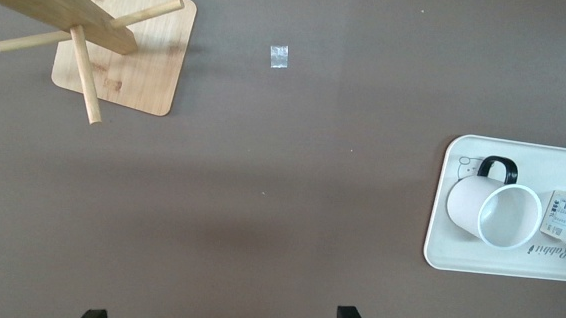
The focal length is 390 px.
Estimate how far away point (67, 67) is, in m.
0.516
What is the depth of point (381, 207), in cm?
60.0
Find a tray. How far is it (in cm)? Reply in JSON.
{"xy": [453, 250], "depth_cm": 62.3}
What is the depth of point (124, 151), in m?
0.548
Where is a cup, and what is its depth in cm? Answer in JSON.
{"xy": [498, 211], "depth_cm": 61.2}
